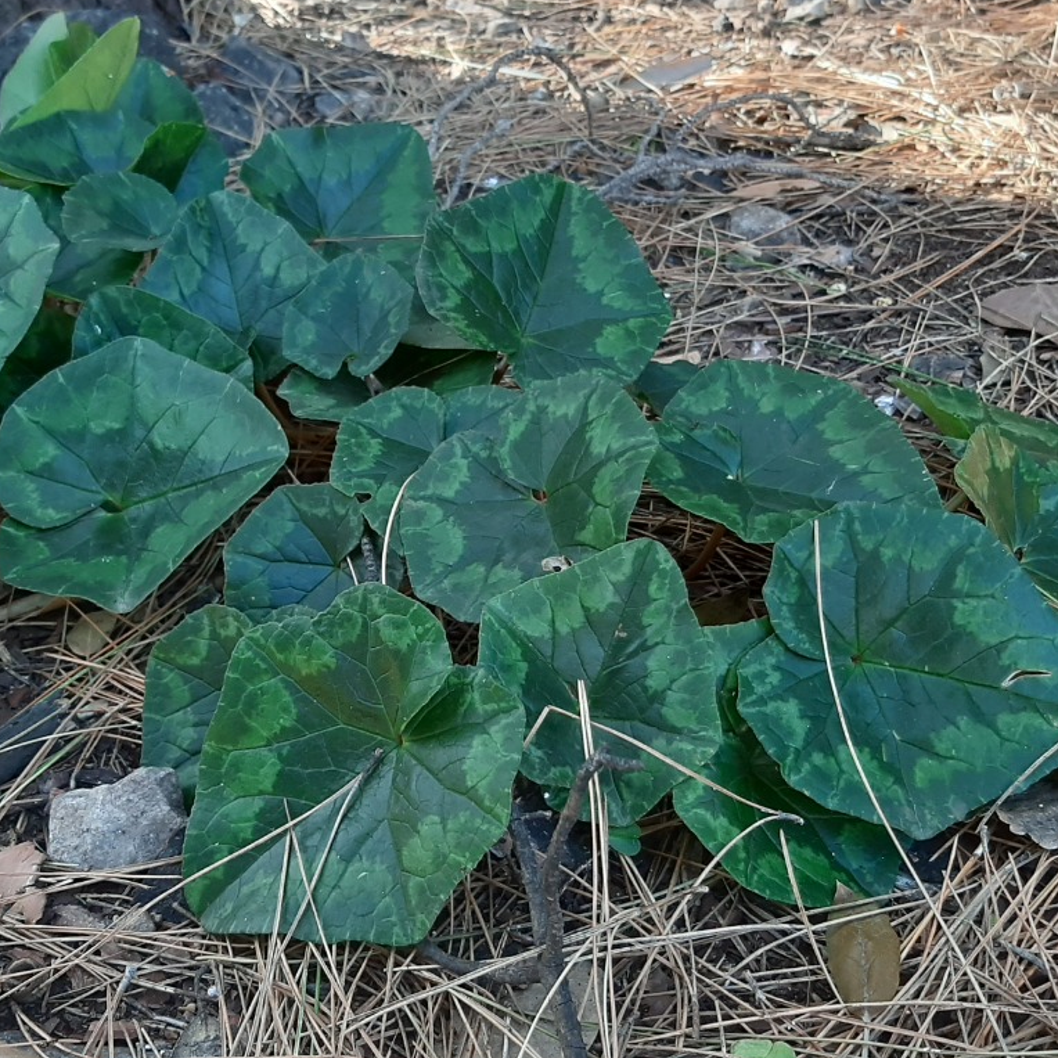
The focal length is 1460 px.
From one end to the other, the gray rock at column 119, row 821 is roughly 0.041 m.
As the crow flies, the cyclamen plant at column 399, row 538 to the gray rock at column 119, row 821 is 0.118 m.
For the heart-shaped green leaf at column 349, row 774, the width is 0.099 m.
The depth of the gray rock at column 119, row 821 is 0.428 m.
